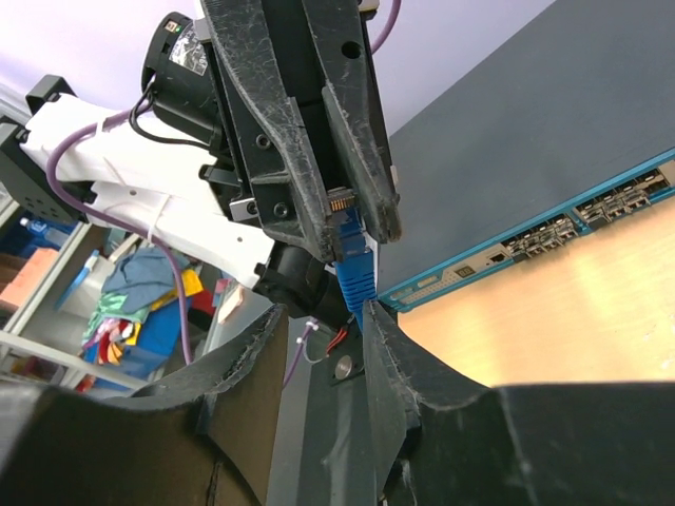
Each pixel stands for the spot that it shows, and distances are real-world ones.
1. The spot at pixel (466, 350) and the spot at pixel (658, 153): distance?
21.2 centimetres
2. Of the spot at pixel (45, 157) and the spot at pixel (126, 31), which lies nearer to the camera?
the spot at pixel (45, 157)
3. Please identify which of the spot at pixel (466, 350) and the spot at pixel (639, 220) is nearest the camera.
the spot at pixel (639, 220)
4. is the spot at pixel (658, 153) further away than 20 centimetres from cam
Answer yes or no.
yes
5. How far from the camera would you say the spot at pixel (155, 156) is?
33.2 centimetres
